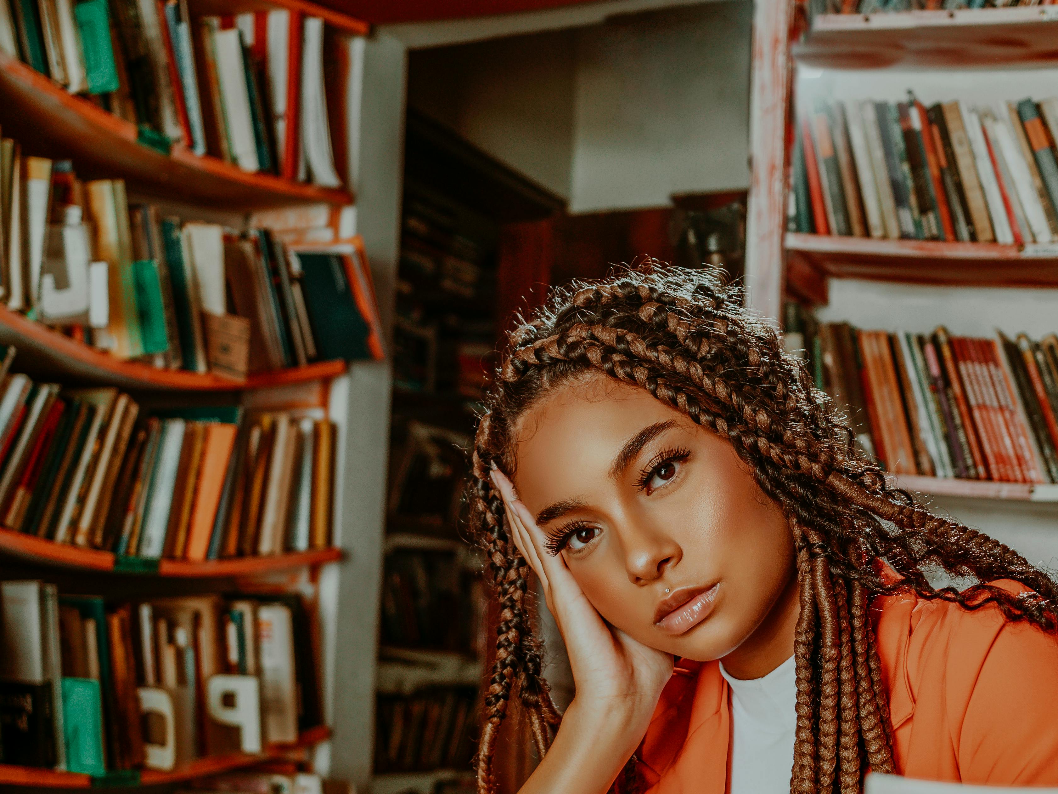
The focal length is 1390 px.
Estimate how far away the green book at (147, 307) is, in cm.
238.9
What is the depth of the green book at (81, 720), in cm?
222.7
